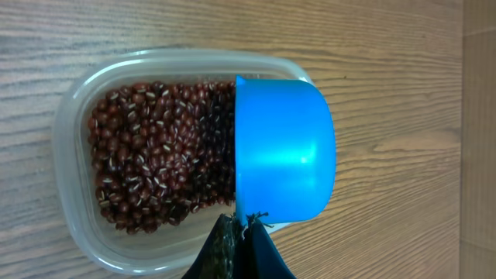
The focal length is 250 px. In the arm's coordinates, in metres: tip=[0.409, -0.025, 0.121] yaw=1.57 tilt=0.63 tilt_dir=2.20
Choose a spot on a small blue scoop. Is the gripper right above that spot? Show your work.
Small blue scoop: at (293, 171)
Where the gripper would land: (183, 183)
Error right in the image ≈ 0.028 m
Error up in the image ≈ 0.018 m
Image right, in the arm's axes = (cos(yaw), sin(yaw)) = (cos(1.57), sin(1.57)) = (0.001, 1.000)
Image up, in the arm's axes = (-sin(yaw), cos(yaw)) = (-1.000, 0.001)
Move = error right * image right + error up * image up = 0.028 * (0.001, 1.000) + 0.018 * (-1.000, 0.001) = (-0.018, 0.028) m
New position = tip + move = (0.409, -0.025) + (-0.018, 0.028) = (0.391, 0.003) m
Length of the move = sqrt((-0.018)^2 + 0.028^2) = 0.033 m
Lined up (within 0.02 m)? 0.033 >= 0.02, so no
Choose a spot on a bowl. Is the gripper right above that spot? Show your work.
Bowl: at (160, 252)
Where the gripper would land: (183, 183)
Error right in the image ≈ -0.008 m
Error up in the image ≈ -0.067 m
Image right, in the arm's axes = (cos(yaw), sin(yaw)) = (cos(1.57), sin(1.57)) = (0.001, 1.000)
Image up, in the arm's axes = (-sin(yaw), cos(yaw)) = (-1.000, 0.001)
Move = error right * image right + error up * image up = -0.008 * (0.001, 1.000) + (-0.067) * (-1.000, 0.001) = (0.067, -0.008) m
New position = tip + move = (0.409, -0.025) + (0.067, -0.008) = (0.476, -0.033) m
Length of the move = sqrt(0.067^2 + (-0.008)^2) = 0.067 m
Lined up (within 0.02 m)? 0.067 >= 0.02, so no
